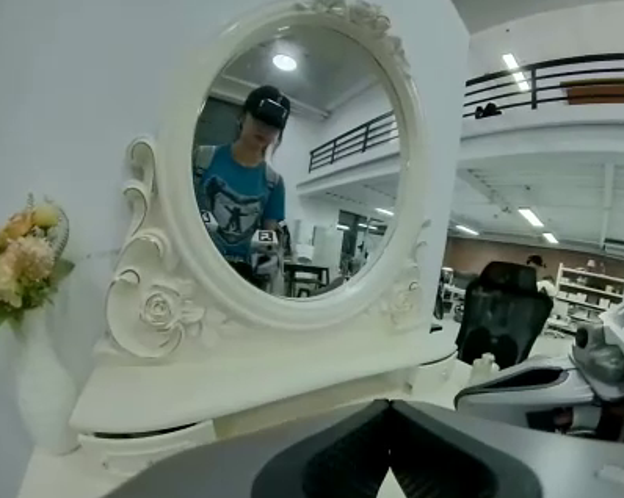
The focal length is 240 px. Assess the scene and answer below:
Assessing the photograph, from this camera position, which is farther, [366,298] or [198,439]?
[366,298]

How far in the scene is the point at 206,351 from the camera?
374 millimetres

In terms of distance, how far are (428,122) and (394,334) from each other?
22.60 inches

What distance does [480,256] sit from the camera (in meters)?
4.226

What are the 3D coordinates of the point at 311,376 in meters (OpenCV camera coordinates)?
(-0.010, 0.204, 0.353)

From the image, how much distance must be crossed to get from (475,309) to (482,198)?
330.6 centimetres

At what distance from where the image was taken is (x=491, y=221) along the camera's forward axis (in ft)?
12.619

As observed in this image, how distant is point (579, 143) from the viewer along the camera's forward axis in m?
1.217

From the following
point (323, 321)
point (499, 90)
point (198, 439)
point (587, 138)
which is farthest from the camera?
point (499, 90)

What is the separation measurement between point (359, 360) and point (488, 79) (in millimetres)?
3899

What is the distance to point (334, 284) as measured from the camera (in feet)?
1.695

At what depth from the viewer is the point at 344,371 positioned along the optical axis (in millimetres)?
369

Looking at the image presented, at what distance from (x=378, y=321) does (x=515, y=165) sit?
2.972 metres

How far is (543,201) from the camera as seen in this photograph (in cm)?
277.6

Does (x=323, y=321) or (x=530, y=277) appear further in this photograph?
(x=530, y=277)

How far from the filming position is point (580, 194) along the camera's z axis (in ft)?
6.593

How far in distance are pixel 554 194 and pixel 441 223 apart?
12.512 ft

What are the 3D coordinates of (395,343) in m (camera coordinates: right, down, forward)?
(0.192, 0.225, 0.504)

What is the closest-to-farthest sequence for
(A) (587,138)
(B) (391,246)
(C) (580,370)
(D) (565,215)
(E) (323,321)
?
(C) (580,370)
(E) (323,321)
(B) (391,246)
(A) (587,138)
(D) (565,215)

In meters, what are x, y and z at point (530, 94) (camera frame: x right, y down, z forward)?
(2.332, -2.006, 1.811)

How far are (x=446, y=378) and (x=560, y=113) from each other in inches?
108.09

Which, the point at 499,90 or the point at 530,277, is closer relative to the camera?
the point at 530,277

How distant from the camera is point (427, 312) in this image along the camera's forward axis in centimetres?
61.9
